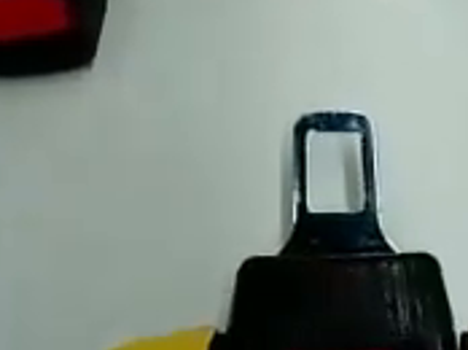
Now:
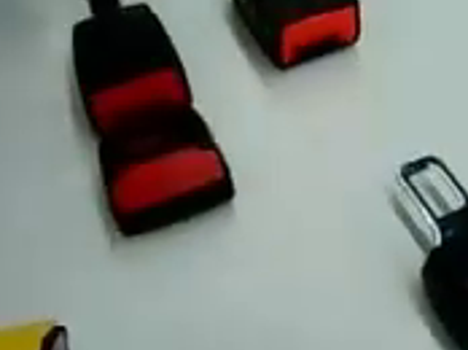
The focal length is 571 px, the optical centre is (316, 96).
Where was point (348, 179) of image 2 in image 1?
[261, 79]
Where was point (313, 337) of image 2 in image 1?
[90, 266]
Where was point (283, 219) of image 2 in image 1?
[144, 103]
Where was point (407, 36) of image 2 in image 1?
out of view
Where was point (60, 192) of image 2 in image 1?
out of view
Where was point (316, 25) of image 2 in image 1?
out of view
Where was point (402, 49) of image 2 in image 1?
out of view
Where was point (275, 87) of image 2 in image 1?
out of view
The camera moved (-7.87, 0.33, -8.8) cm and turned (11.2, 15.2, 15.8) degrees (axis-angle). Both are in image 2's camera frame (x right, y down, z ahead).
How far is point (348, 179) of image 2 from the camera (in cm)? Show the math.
Same point in image 1: (261, 79)
Lens distortion: small
With the camera's turn undone = (261, 79) rotated by (-11.2, -15.2, -15.8) degrees = (113, 232)
Shift in x = 113 - 348 = -235 px
Pixels from centre = 113 - 316 = -203 px
Depth = (focal length * move right - pixels from centre * move ahead) / shift = (571 * (-7.87) - (-203) * (-8.8)) / (-235) = (-4493.77 - 1786.4) / (-235) = -6280.17 / (-235) = 26.7 cm
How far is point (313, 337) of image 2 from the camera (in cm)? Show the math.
Same point in image 1: (90, 266)
Lens distortion: too large to triangulate
Depth by eye ≈ 20.3 cm
